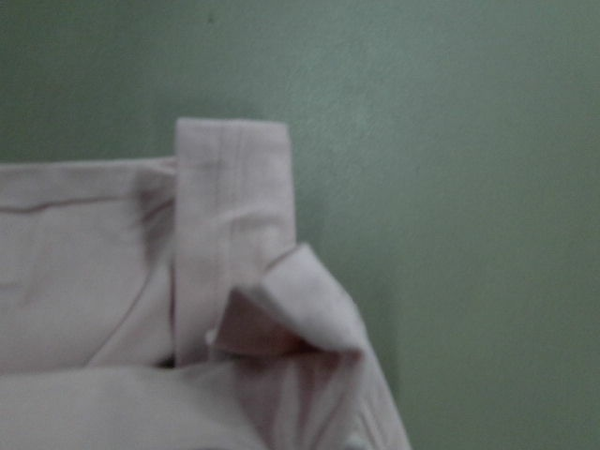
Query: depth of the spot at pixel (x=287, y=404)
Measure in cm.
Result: 14.4 centimeters
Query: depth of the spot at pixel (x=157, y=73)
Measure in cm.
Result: 16.5 centimeters
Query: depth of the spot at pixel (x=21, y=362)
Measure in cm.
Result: 13.4 centimeters
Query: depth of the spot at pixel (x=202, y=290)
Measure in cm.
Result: 14.9 centimeters
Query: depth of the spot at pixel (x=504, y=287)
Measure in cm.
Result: 20.6 centimeters
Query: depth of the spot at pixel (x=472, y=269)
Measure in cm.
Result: 20.2 centimeters
